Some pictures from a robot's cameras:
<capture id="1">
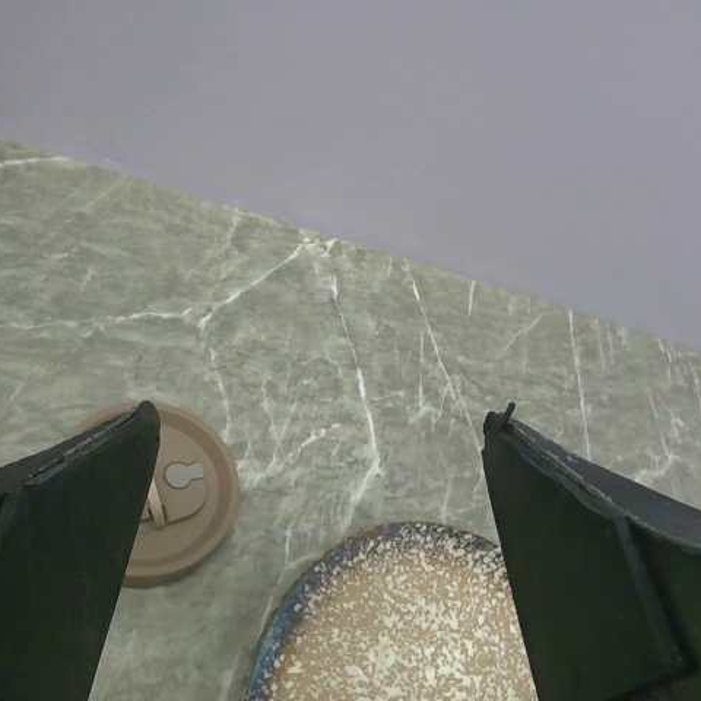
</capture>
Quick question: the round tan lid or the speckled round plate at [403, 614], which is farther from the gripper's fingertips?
speckled round plate
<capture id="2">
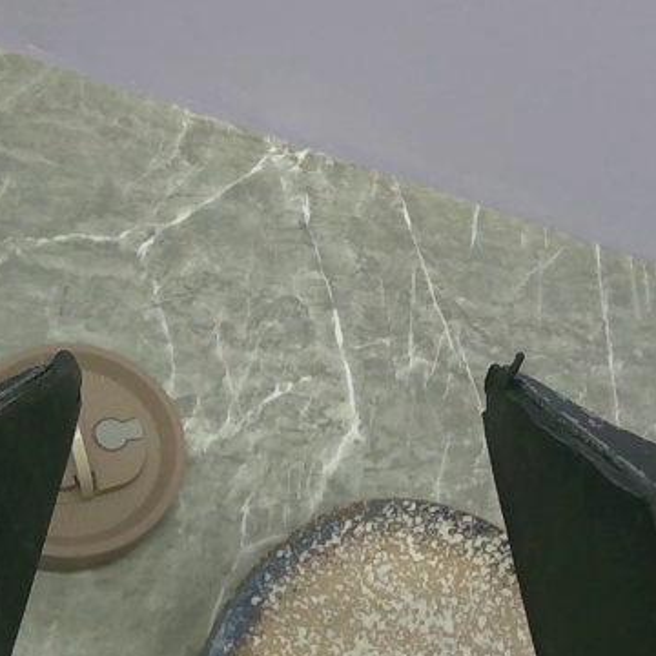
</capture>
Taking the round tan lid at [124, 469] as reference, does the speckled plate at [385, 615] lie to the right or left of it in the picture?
right
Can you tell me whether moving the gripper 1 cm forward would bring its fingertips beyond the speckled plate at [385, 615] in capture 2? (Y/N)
N.
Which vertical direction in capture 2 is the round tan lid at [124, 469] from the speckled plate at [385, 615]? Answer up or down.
up
